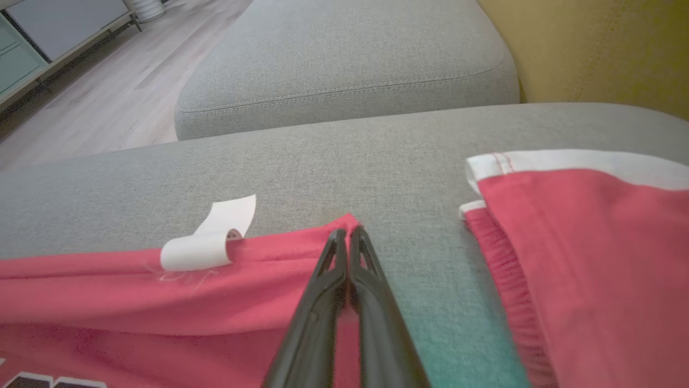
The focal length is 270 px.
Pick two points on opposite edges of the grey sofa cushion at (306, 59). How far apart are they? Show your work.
True span ~ 48.1 cm
Opposite edges: (195, 72), (500, 38)
Span in the image = sqrt((500 - 195)**2 + (72 - 38)**2) = 307 px
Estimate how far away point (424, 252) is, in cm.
14.7
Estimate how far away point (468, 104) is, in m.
0.346
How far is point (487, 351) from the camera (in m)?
0.114
